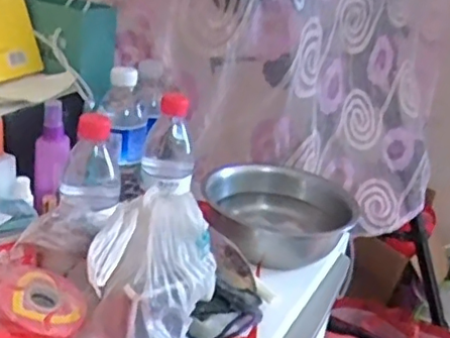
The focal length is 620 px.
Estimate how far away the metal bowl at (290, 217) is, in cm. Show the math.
Opposite edges: (202, 192), (360, 214)
Real span ≈ 21.7 cm
Span in the image = √((360 − 202)² + (214 − 192)²) = 160 px
Distance = focal length × real span ÷ span in the image = 620 × 21.7 ÷ 160 = 84.1 cm
